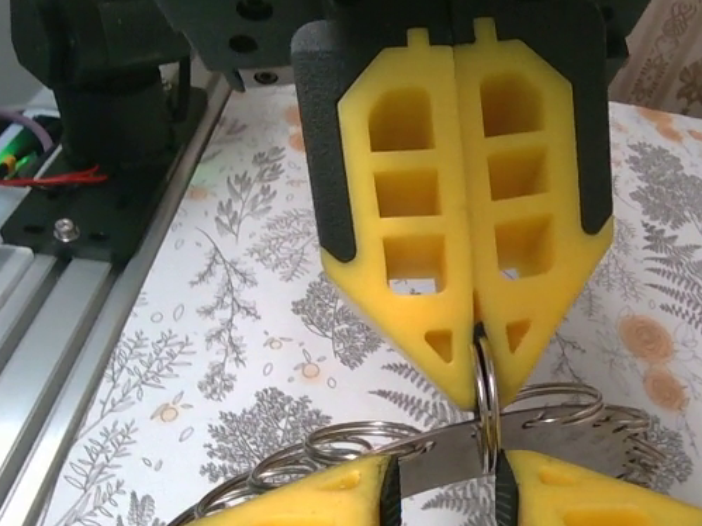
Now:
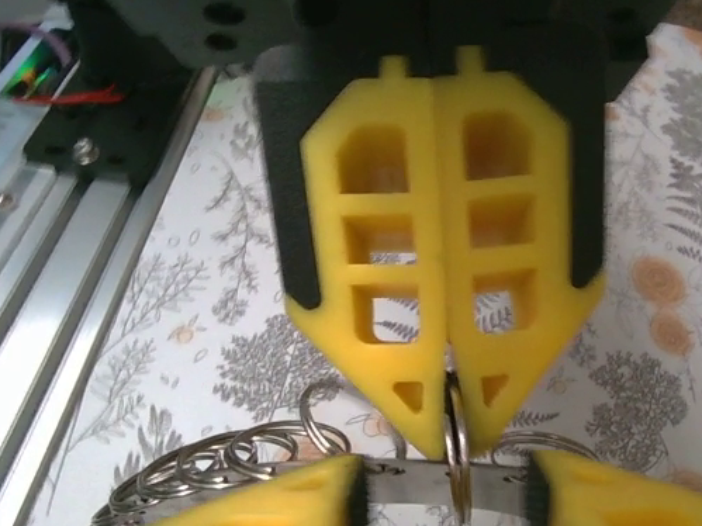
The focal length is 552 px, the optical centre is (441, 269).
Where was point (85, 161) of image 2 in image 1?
[65, 238]
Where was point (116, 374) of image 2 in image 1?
[93, 459]
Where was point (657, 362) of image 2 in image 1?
[656, 418]
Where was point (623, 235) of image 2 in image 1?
[607, 295]
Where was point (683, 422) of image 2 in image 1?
[689, 479]
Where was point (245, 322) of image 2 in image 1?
[233, 397]
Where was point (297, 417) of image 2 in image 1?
hidden
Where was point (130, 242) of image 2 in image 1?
[110, 320]
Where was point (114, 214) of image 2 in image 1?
[94, 292]
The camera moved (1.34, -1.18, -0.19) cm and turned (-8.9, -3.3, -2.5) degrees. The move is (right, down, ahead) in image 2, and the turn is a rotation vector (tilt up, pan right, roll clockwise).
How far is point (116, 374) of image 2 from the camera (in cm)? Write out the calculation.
In image 1: (93, 459)
Lens distortion: small
Corrected for the turn = (93, 459) rotated by (8.9, 3.3, 2.5) degrees = (142, 349)
Disparity in x = 142 − 116 = 26 px
Pixels from centre = 142 − 441 = -299 px
Depth = (focal length × move right − pixels from centre × move ahead) ÷ disparity = (552 × 1.34 − (-299) × (-0.19)) ÷ 26 = (739.68 − 56.81) ÷ 26 = 682.87 ÷ 26 = 26.3 cm
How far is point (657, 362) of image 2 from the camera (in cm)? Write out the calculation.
In image 1: (656, 418)
Lens distortion: small
Corrected for the turn = (656, 418) rotated by (8.9, 3.3, 2.5) degrees = (681, 341)
Disparity in x = 681 − 657 = 24 px
Pixels from centre = 681 − 441 = 240 px
Depth = (focal length × move right − pixels from centre × move ahead) ÷ disparity = (552 × 1.34 − 240 × (-0.19)) ÷ 24 = (739.68 − (-45.6)) ÷ 24 = 785.28 ÷ 24 = 32.7 cm
